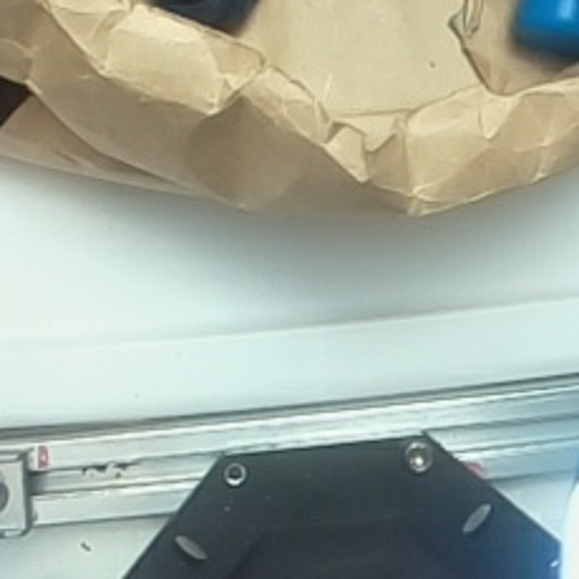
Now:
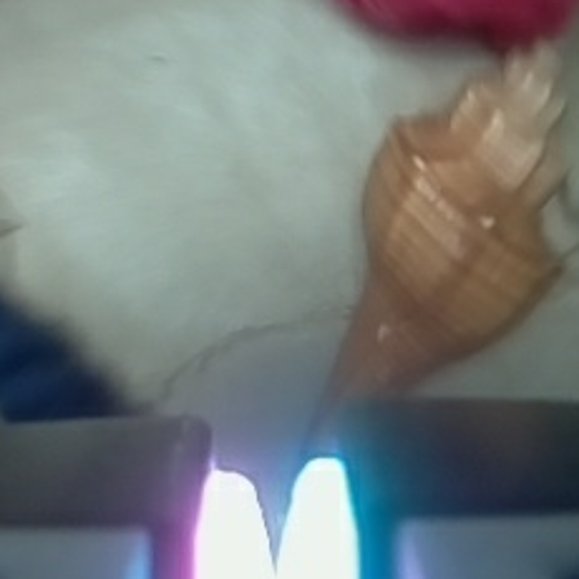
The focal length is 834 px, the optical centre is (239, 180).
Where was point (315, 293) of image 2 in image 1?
out of view
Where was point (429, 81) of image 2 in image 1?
out of view
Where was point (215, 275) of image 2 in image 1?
out of view
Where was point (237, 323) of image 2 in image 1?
out of view
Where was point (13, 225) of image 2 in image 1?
out of view
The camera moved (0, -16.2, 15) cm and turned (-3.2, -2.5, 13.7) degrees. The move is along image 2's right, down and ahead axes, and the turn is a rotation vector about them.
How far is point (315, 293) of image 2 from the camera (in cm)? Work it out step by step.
Match in image 1: out of view, so can't triangulate
Depth ≈ 14.6 cm
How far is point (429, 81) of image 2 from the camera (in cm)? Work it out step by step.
Match in image 1: out of view, so can't triangulate
Depth ≈ 14.3 cm
